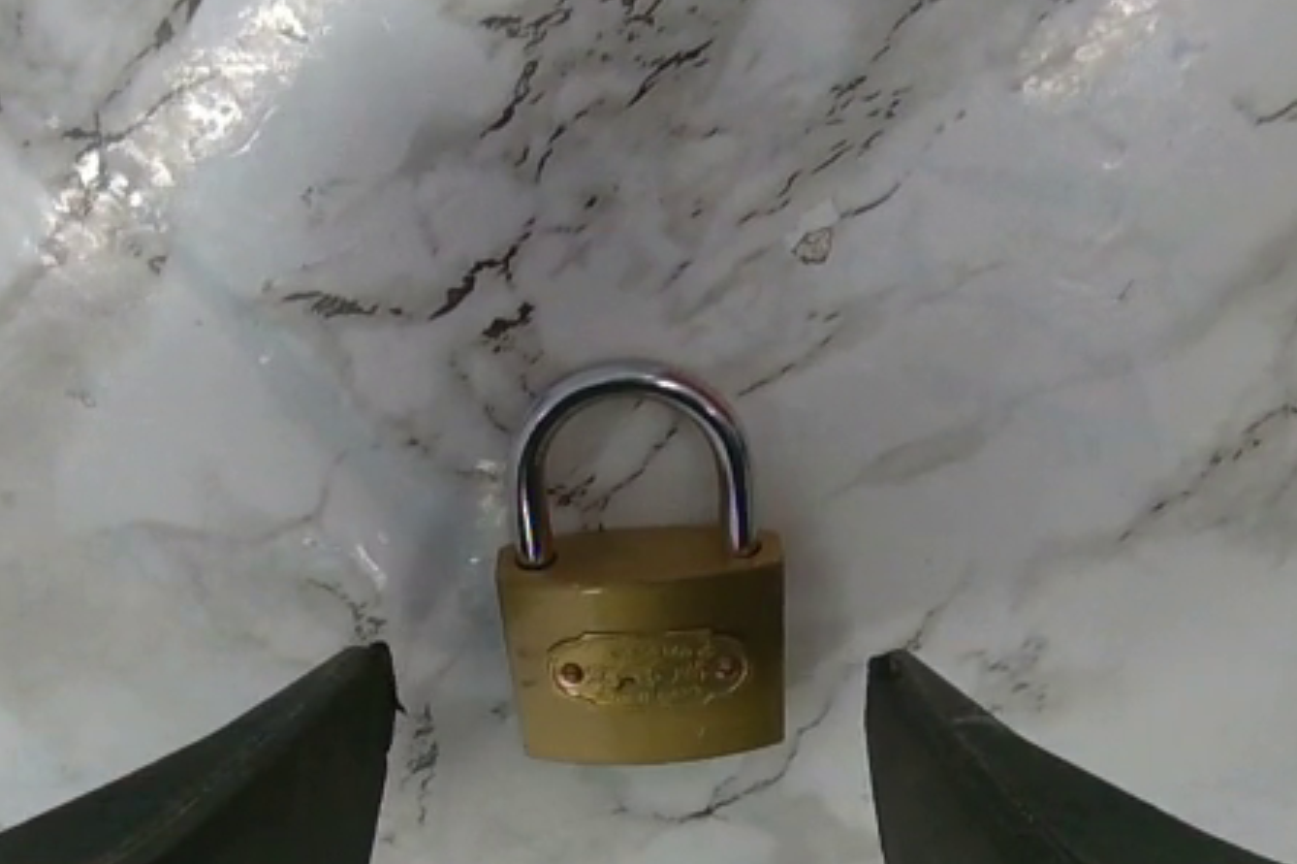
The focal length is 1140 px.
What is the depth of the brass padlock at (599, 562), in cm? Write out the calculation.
Actual span ~ 3.7 cm
Endpoints: (498, 562), (780, 562)
Apparent span = 780 - 498 = 282 px
Distance = focal length * actual span / apparent span = 1140 * 3.7 / 282 = 15.0 cm
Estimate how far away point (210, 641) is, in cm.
16.1
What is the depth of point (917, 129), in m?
0.126
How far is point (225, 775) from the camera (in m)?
0.098
